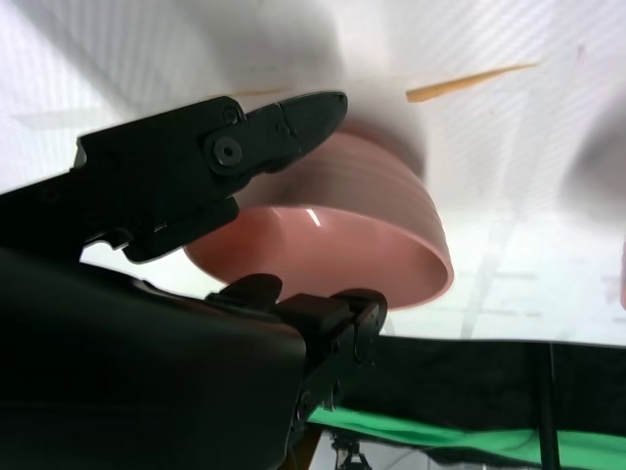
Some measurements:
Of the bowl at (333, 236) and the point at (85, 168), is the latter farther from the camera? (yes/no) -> no
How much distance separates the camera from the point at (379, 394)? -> Its depth is about 71.2 centimeters.
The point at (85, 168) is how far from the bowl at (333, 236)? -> Close to 17.9 centimeters.
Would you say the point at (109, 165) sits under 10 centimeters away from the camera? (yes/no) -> yes
